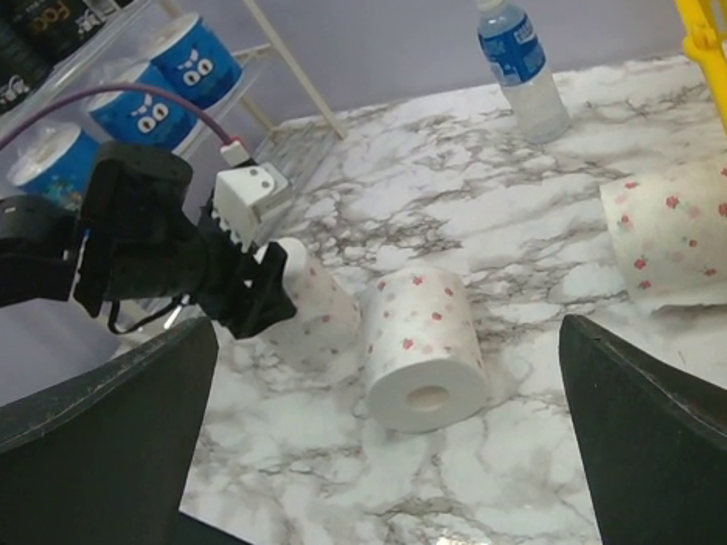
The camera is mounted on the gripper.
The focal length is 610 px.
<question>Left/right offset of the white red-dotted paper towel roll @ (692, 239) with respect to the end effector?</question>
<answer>Right 23.3 centimeters.</answer>
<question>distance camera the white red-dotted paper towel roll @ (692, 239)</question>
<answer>48.1 centimeters.</answer>
